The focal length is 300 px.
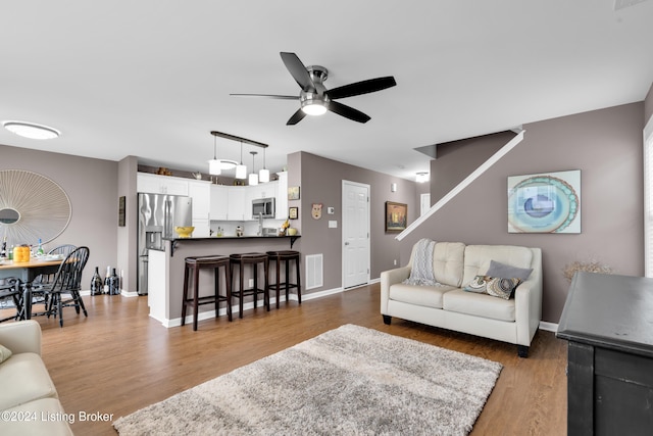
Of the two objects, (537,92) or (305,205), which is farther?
(305,205)

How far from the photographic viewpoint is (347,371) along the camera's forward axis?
2.46 meters

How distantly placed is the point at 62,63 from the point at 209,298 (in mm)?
2730

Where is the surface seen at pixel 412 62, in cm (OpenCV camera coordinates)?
(66, -118, 232)

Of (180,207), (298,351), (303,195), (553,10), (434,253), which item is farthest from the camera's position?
(180,207)

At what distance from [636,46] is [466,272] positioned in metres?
2.46

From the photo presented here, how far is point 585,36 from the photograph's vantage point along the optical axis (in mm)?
1995

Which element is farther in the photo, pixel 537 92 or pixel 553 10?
pixel 537 92

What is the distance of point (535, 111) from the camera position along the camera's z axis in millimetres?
3316

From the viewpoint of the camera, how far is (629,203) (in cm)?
311

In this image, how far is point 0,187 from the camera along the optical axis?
455cm

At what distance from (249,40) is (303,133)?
2010mm

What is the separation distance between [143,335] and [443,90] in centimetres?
398

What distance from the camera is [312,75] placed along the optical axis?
7.81 feet

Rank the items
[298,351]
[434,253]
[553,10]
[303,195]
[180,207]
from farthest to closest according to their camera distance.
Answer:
[180,207] > [303,195] > [434,253] > [298,351] > [553,10]

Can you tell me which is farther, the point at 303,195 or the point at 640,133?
the point at 303,195

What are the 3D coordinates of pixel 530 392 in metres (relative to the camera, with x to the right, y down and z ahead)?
(1.46, 1.25, 2.19)

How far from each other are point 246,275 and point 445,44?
3717mm

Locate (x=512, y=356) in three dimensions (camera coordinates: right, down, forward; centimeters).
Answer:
(171, 127, 279)

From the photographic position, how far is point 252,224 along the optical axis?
729 centimetres

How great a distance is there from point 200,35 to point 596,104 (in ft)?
12.4

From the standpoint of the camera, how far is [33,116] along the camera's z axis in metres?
3.37

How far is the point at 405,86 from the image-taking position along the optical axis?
2.71 meters
